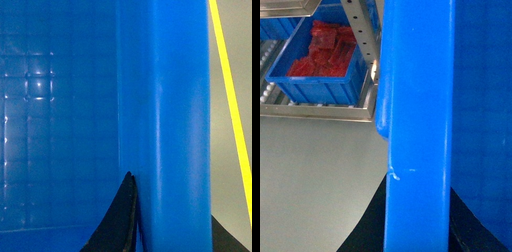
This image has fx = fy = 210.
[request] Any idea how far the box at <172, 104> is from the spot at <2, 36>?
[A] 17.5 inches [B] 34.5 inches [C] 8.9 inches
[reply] [C] 8.9 inches
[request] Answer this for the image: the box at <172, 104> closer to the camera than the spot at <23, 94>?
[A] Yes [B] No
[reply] [A] Yes
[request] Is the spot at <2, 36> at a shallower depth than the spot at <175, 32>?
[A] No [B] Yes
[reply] [A] No
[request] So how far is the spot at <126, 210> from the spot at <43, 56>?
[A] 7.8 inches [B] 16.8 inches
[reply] [A] 7.8 inches
